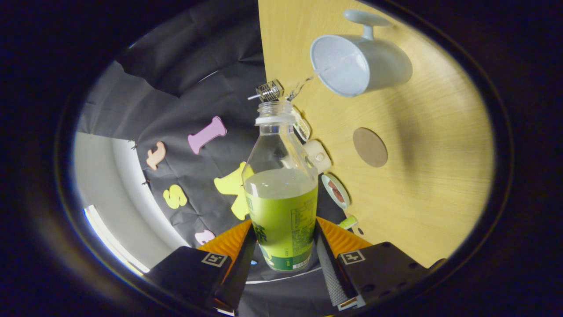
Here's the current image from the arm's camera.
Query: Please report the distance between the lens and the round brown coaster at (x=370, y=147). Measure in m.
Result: Approx. 0.290 m.
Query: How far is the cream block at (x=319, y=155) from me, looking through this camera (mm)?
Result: Approx. 486 mm.
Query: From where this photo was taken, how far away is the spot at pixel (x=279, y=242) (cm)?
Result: Approx. 9.5 cm.
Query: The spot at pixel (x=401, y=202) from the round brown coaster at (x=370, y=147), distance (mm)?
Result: Approx. 181 mm.
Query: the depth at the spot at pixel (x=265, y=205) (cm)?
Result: Approx. 8.9 cm.
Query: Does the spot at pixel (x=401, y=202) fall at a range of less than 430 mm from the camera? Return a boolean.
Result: True
